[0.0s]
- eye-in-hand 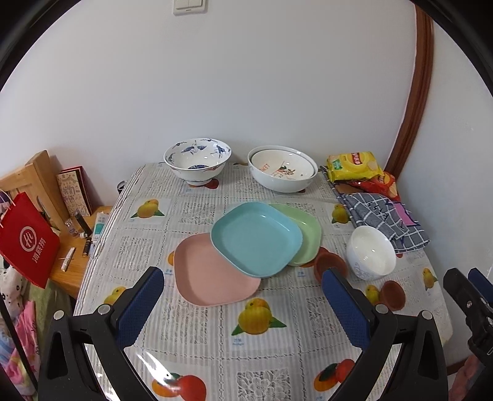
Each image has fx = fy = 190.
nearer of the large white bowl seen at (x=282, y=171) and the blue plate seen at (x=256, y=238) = The blue plate.
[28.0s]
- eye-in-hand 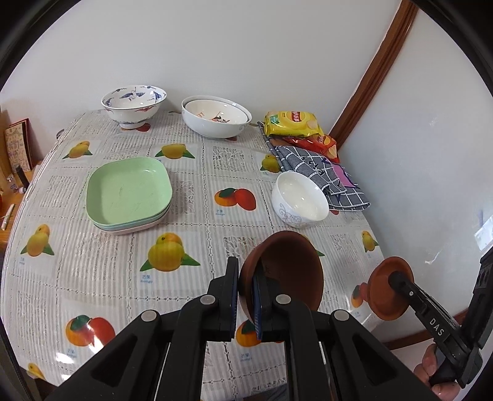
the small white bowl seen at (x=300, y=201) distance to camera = 39.3 cm.
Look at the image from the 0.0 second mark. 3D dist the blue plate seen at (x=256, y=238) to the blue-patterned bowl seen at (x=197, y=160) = 32.4 cm.
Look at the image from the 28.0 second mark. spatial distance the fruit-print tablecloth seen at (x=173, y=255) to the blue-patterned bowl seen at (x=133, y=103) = 46.6 cm.
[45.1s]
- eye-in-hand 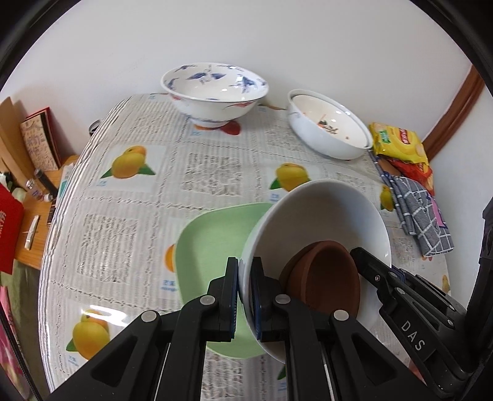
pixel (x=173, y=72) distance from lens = 25.0 cm.
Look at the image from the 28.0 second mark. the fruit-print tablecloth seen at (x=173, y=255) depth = 25.9 cm.
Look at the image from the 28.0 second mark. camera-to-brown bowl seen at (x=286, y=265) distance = 13.6 cm.
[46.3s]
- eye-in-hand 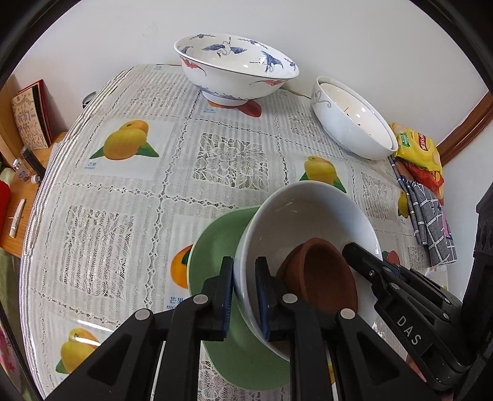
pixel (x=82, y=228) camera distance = 13.1 cm.
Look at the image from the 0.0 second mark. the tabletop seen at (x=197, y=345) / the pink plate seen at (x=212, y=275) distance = 12.7 cm.
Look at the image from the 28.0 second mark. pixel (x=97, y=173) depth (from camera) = 25.0 cm.
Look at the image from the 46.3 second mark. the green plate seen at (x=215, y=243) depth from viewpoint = 13.6 cm.
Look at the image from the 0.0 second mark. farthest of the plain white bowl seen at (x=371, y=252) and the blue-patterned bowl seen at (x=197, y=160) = The blue-patterned bowl.
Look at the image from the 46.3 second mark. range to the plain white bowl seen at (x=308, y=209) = 13.3 cm.
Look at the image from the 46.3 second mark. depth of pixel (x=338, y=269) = 12.6 cm.
